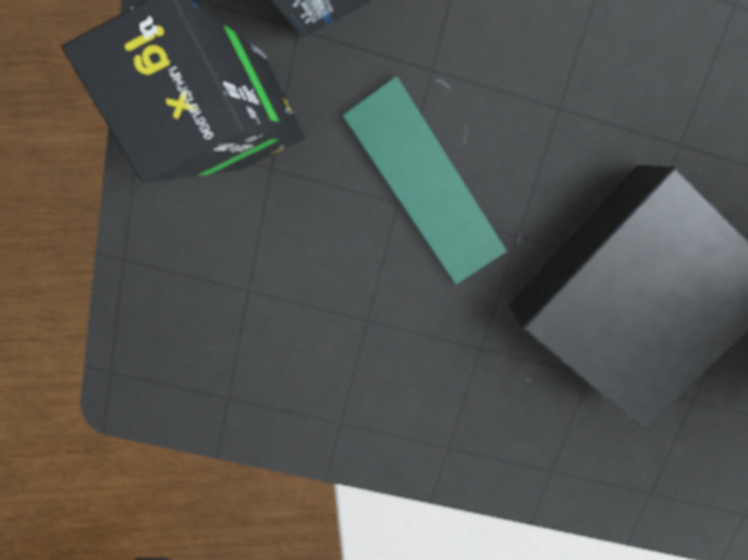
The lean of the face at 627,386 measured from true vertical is 90 degrees.
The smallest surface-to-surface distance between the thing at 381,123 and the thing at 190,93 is 20 mm.
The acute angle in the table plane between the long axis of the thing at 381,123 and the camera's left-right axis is 55 degrees.
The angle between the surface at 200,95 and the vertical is 90 degrees.
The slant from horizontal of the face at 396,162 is 0 degrees.
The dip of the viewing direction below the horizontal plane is 76 degrees.
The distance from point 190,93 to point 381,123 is 108 mm.
